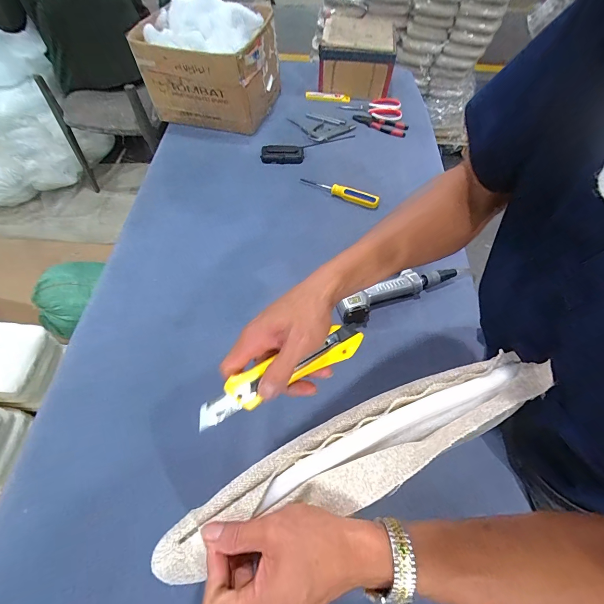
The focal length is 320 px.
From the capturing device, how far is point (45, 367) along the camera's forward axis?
3.099ft

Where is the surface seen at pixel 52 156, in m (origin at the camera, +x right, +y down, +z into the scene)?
(-1.332, -0.777, 1.712)

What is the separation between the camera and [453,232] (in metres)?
0.350

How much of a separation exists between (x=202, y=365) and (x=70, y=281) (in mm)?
740

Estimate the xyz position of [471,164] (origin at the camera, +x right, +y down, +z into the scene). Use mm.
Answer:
(179, -145, 339)

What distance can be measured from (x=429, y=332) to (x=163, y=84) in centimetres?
88.3

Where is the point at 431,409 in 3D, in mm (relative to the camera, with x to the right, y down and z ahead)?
(132, 109, 326)

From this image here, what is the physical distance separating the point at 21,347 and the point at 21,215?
3.955ft

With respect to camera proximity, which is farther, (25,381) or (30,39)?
(30,39)

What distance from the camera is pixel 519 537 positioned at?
0.245m

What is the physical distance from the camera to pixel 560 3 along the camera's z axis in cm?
160.0

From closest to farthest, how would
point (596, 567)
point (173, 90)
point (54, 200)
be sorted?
1. point (596, 567)
2. point (173, 90)
3. point (54, 200)

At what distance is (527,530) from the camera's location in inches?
9.89

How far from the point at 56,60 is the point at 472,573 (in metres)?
2.720

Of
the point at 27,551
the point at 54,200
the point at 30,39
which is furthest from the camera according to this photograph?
the point at 54,200

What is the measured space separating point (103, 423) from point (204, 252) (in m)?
0.363

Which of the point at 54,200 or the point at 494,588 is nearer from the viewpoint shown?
the point at 494,588

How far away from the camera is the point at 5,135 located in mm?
1637

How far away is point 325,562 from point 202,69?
906mm

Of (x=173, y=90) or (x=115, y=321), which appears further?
(x=173, y=90)

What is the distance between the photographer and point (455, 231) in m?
0.350

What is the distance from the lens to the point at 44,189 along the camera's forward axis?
5.594 feet

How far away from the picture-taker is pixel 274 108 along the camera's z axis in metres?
0.941
